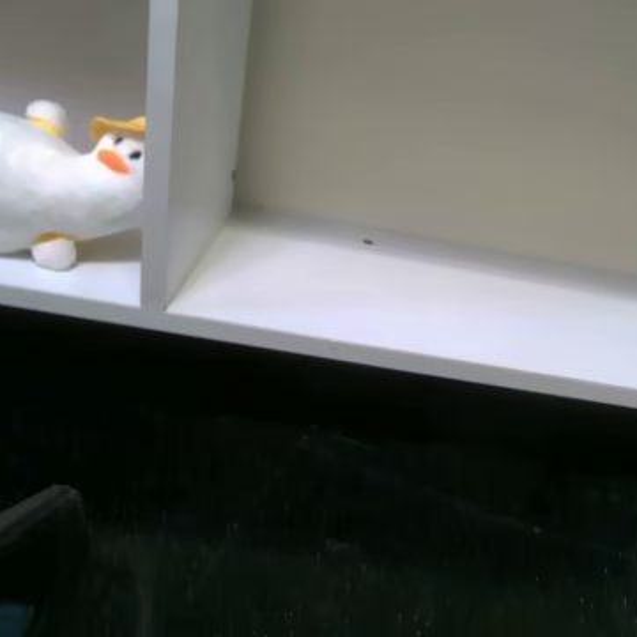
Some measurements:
Input: Test item: indicate whether the divider at (x=188, y=160) is located left or right of the gripper. Answer in JSON.
Output: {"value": "left"}
Input: Find a white duck. Give the pixel, then the depth in cm. Answer in JSON.
Output: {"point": [29, 177], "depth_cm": 29.6}
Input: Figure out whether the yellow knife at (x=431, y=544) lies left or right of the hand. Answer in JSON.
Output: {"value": null}
